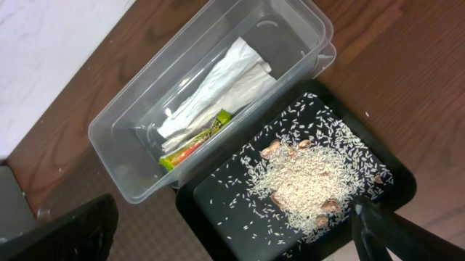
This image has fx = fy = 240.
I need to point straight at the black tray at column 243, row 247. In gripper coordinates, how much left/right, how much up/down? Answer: right 0.7 in, then down 9.4 in
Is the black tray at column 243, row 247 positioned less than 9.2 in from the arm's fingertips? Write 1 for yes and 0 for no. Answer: 0
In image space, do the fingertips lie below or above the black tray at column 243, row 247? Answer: above
